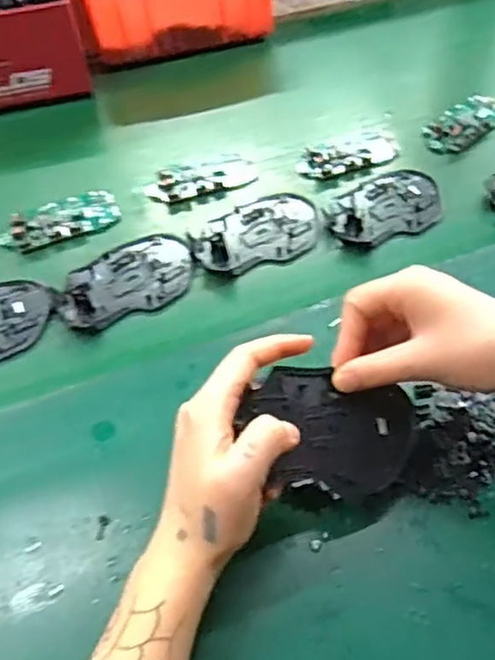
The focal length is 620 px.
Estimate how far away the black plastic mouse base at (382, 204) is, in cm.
55.0
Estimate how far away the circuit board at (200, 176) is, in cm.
56.7
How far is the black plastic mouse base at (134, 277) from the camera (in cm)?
50.0
